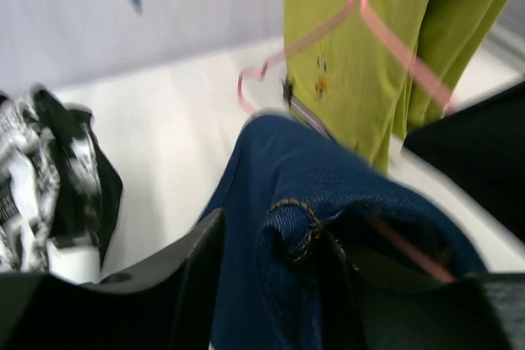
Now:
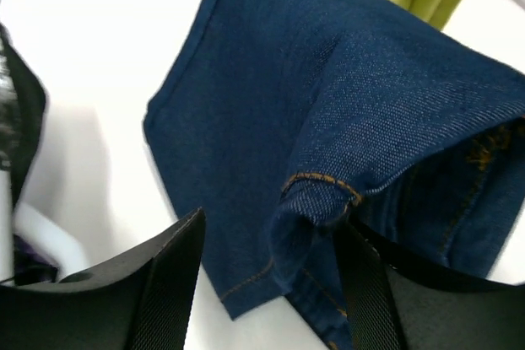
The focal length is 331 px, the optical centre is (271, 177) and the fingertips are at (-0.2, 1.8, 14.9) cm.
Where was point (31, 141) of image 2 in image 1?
[110, 221]
